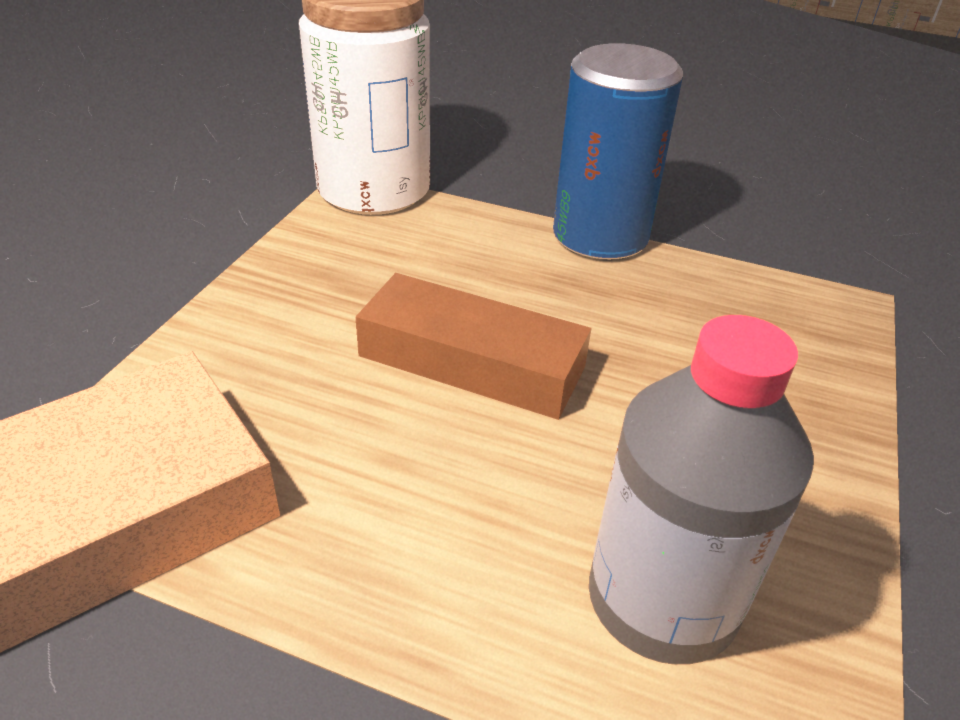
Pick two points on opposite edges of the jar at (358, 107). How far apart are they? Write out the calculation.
Physical size ≈ 7.9 cm
Edge pixels: (308, 107), (429, 107)
Size in pixels = 429 - 308 = 121 px
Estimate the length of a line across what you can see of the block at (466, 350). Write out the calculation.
Physical size ≈ 5.3 cm
Edge pixels: (456, 386), (483, 297)
Size in pixels = √((483 - 456)² + (386 - 297)²) = 93 px
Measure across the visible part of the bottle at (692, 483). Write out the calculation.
Physical size ≈ 6.2 cm
Edge pixels: (617, 448), (787, 527)
Size in pixels = √((787 - 617)² + (527 - 448)²) = 187 px
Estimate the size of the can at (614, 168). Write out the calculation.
Physical size ≈ 13.3 cm
Edge pixels: (603, 260), (630, 44)
Size in pixels = √((630 - 603)² + (260 - 44)²) = 218 px
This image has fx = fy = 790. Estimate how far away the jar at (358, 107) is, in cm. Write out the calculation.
Distance = focal length · physical size / size in pixels = 790 · 7.9 / 121 = 51.6 cm
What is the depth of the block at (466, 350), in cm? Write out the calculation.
Distance = focal length · physical size / size in pixels = 790 · 5.3 / 93 = 45.0 cm
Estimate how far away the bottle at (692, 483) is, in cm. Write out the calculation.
Distance = focal length · physical size / size in pixels = 790 · 6.2 / 187 = 26.2 cm
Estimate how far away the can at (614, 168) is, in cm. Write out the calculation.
Distance = focal length · physical size / size in pixels = 790 · 13.3 / 218 = 48.2 cm
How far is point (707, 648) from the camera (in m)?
0.307
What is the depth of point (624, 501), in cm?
28.0
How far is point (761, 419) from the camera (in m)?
0.248
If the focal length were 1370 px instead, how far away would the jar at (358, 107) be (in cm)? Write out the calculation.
Distance = focal length · physical size / size in pixels = 1370 · 7.9 / 121 = 89.4 cm
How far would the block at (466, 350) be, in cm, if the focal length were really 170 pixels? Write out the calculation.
Distance = focal length · physical size / size in pixels = 170 · 5.3 / 93 = 9.7 cm
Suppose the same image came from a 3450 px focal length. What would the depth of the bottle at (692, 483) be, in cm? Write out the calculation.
Distance = focal length · physical size / size in pixels = 3450 · 6.2 / 187 = 114.4 cm
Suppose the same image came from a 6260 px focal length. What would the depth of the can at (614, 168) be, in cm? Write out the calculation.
Distance = focal length · physical size / size in pixels = 6260 · 13.3 / 218 = 381.9 cm
